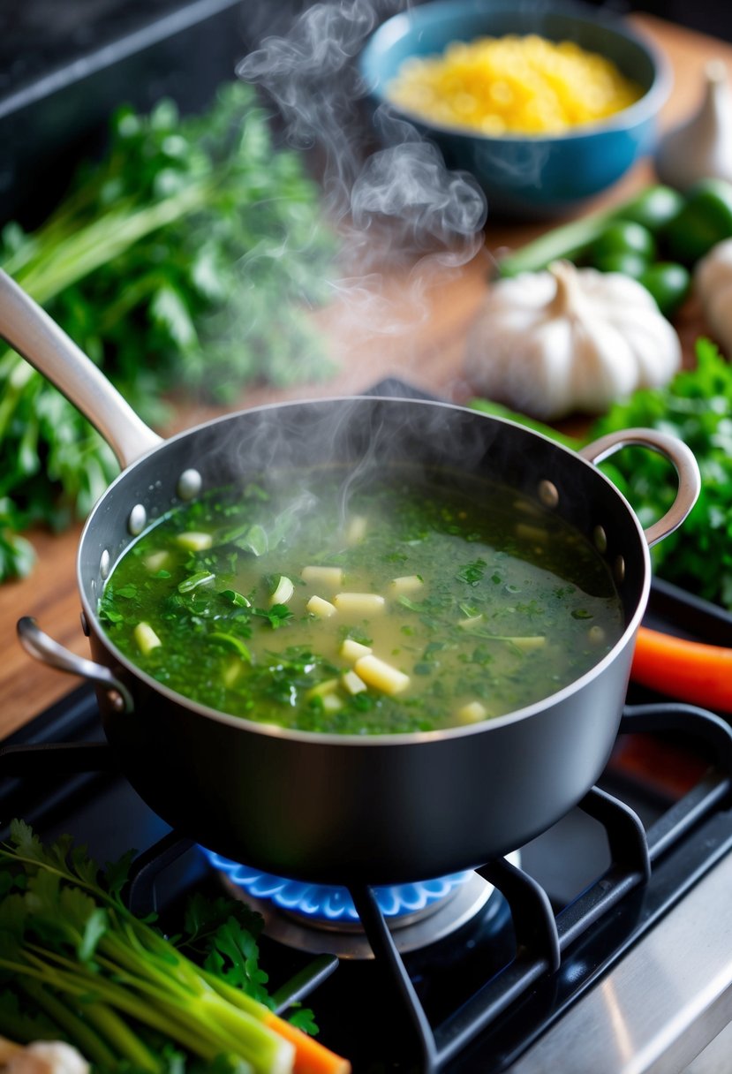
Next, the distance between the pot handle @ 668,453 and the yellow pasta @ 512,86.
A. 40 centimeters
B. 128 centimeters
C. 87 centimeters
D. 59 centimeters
A
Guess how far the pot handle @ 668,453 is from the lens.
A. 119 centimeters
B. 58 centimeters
B
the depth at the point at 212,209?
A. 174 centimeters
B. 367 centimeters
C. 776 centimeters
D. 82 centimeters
D
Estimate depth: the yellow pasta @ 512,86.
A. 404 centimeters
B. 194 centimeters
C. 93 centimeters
C
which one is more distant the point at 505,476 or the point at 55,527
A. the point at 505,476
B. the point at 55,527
B
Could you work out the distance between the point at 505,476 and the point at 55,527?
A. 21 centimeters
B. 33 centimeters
A
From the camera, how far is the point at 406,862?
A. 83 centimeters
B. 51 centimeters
B
